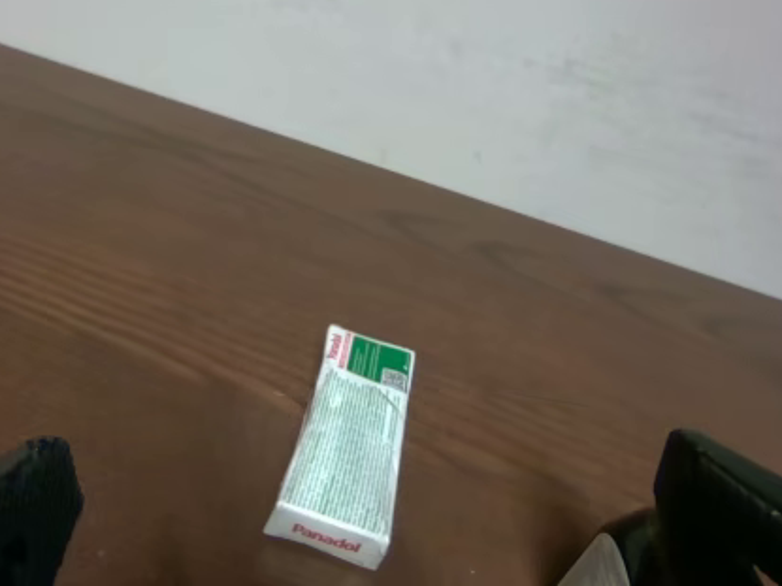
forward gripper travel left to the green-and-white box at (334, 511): 10.6 cm
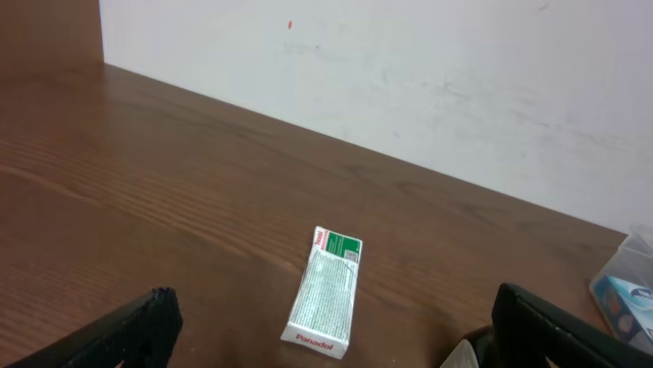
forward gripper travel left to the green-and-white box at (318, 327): 10.6 cm
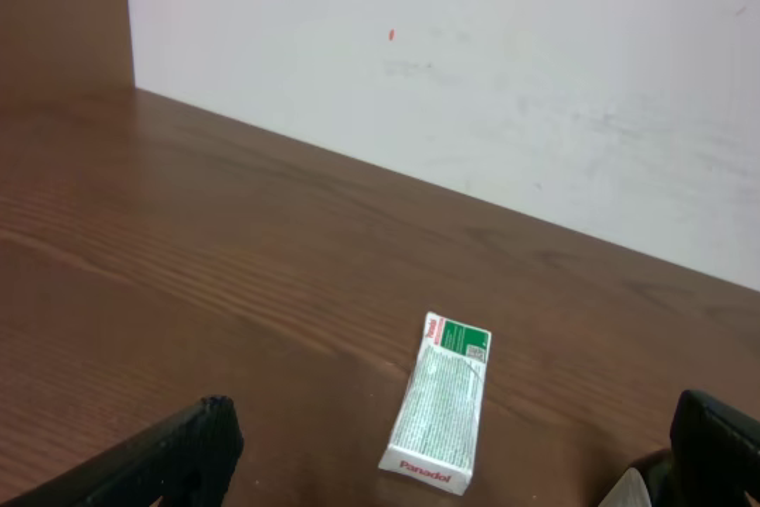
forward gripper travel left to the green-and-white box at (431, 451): 10.7 cm
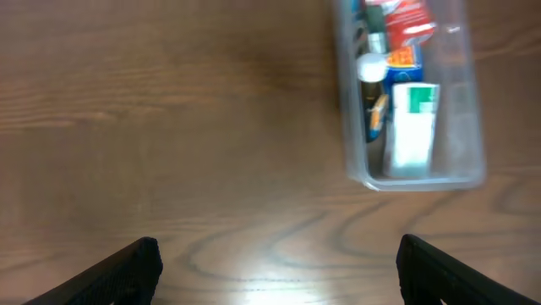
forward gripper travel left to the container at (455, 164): 26.9 cm
